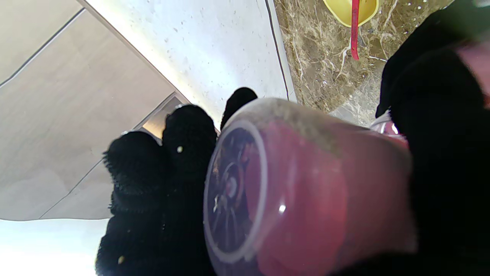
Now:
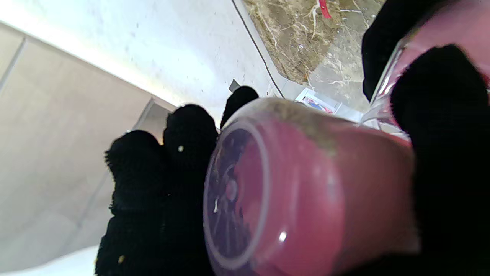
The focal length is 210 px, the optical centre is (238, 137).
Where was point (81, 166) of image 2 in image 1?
[91, 135]
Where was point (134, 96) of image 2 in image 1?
[159, 85]
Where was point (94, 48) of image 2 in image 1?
[139, 32]
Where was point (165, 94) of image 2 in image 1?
[187, 91]
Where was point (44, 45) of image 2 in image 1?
[98, 17]
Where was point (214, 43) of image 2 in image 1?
[245, 59]
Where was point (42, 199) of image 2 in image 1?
[46, 155]
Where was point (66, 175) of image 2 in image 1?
[75, 139]
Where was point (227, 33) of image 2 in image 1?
[259, 53]
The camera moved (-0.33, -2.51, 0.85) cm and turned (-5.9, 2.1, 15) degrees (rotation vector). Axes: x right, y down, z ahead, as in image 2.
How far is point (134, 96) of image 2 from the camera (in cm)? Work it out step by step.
In image 1: (159, 85)
Lens distortion: small
Corrected for the turn = (159, 85) rotated by (5.9, -2.1, -15) degrees = (134, 85)
Parallax in y = 85 - 96 = -11 px
Pixels from centre = 85 - 137 = -52 px
Depth = (focal length · move down - pixels from centre · move ahead) / parallax = (210 · (-2.51) - (-52) · 0.85) / (-11) = (-527.1 - (-44.2)) / (-11) = -482.9 / (-11) = 43.9 cm
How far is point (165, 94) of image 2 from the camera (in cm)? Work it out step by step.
In image 1: (187, 91)
Lens distortion: small
Corrected for the turn = (187, 91) rotated by (5.9, -2.1, -15) degrees = (164, 84)
Parallax in y = 84 - 94 = -10 px
Pixels from centre = 84 - 137 = -53 px
Depth = (focal length · move down - pixels from centre · move ahead) / parallax = (210 · (-2.51) - (-53) · 0.85) / (-10) = (-527.1 - (-45.05)) / (-10) = -482.05 / (-10) = 48.2 cm
